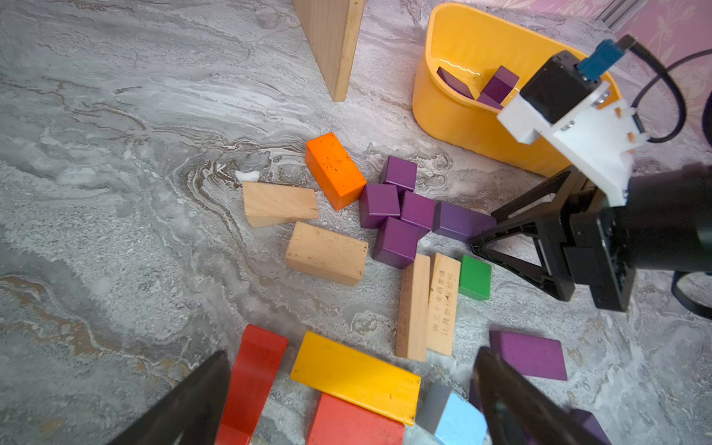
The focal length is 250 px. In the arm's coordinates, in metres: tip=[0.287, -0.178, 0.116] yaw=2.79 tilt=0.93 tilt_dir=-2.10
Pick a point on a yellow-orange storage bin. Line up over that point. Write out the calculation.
Yellow-orange storage bin: at (454, 116)
Spot straight below the gripper: (324, 353)
Gap right in the picture ≈ 0.120 m
Gap up in the picture ≈ 0.203 m
Picture right, in the arm's axes = (cos(yaw), sin(yaw)) = (cos(2.79), sin(2.79)) = (-0.939, 0.344)
Picture up, in the arm's axes = (-sin(yaw), cos(yaw)) = (-0.344, -0.939)
Move = gap right · picture right + gap up · picture up = 0.120 · (-0.939, 0.344) + 0.203 · (-0.344, -0.939) = (-0.183, -0.149) m
Goal = tip + move = (0.287, -0.178) + (-0.183, -0.149) = (0.104, -0.327) m
Length of the move = √((-0.183)² + (-0.149)²) = 0.236 m
Lined up to begin with (within 0.02 m)? 0.236 ≥ 0.02, so no
